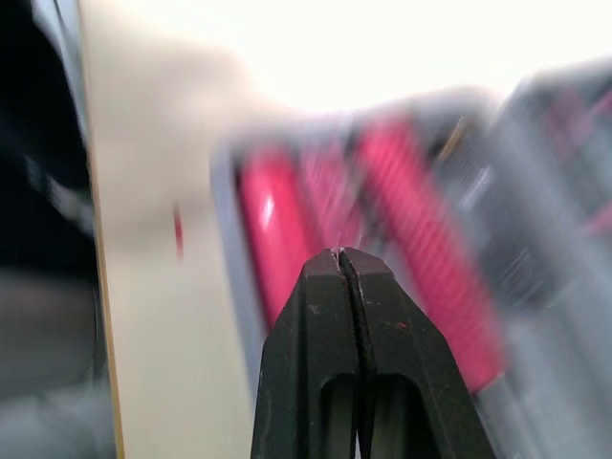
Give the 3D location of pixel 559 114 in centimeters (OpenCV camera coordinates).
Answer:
(8.8, -4.1, 12.4)

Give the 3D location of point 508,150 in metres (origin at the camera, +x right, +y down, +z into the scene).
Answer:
(0.072, -0.029, 0.128)

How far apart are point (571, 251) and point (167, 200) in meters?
0.136

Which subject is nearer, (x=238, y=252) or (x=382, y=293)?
(x=382, y=293)

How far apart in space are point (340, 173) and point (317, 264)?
0.051m

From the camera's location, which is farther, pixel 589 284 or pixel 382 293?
pixel 589 284

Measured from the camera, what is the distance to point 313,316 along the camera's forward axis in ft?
0.211

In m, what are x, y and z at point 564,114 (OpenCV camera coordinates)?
(0.089, -0.041, 0.124)

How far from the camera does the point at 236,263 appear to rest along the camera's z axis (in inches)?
4.53

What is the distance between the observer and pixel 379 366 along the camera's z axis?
58 mm

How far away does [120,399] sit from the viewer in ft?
0.376

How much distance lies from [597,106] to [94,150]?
182 mm

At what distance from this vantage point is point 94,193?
13.9 cm

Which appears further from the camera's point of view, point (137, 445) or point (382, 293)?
point (137, 445)

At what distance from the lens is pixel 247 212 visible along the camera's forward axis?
0.119 m

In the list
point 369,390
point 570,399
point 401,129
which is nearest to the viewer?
point 369,390

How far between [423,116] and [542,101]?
40mm

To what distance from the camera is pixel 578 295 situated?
0.370 ft

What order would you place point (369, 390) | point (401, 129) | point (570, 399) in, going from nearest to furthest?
1. point (369, 390)
2. point (570, 399)
3. point (401, 129)

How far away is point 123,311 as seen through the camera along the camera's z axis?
12.3 cm

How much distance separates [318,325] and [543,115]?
11.5 cm

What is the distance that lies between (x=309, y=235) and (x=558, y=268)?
0.261 feet

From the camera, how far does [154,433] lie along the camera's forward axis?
0.111 m
